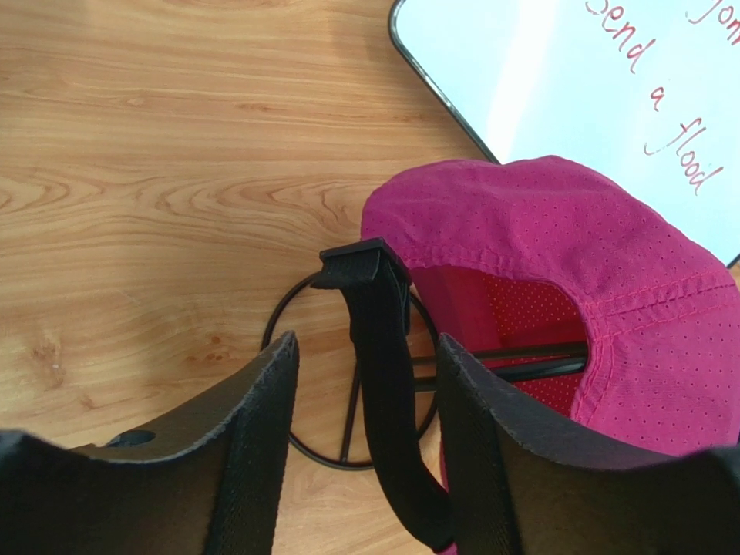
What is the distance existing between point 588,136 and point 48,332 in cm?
43.0

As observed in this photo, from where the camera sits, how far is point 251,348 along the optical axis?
1.073 feet

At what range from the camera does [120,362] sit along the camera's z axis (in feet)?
0.946

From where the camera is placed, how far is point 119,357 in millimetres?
289

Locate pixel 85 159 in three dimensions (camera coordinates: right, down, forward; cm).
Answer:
(-17.4, -7.2, 30.4)

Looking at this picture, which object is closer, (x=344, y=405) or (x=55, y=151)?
(x=55, y=151)

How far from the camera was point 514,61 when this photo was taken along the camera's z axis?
40.0 cm

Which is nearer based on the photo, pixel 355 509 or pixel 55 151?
pixel 55 151

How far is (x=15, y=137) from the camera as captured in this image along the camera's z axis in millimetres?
288

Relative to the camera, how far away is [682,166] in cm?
46.5

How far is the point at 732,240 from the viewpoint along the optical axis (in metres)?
0.506

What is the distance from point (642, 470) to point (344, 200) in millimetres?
355

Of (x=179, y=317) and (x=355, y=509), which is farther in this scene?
(x=355, y=509)

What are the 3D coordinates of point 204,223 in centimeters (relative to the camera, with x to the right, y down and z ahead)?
(-10.9, -3.5, 33.0)

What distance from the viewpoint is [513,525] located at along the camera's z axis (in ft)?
0.227

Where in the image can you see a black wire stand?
(546,368)

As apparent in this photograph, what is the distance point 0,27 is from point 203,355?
23.2 cm

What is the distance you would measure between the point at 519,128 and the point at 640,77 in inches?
4.70
